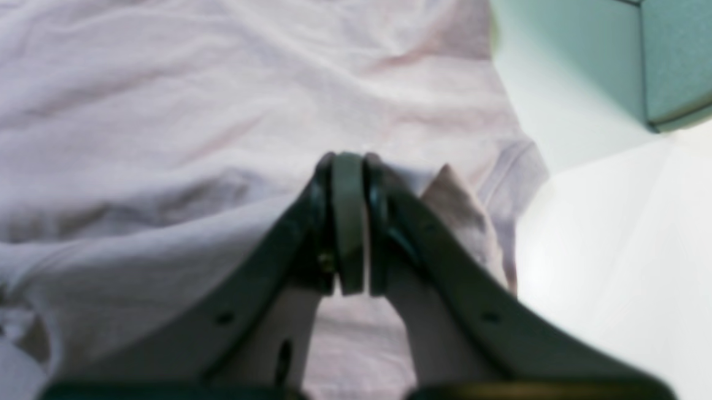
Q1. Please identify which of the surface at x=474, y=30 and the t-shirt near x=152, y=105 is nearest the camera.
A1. the t-shirt near x=152, y=105

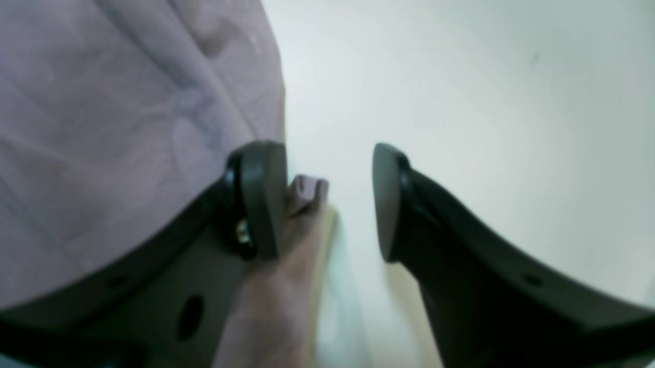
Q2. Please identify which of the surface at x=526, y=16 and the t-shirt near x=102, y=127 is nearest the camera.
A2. the t-shirt near x=102, y=127

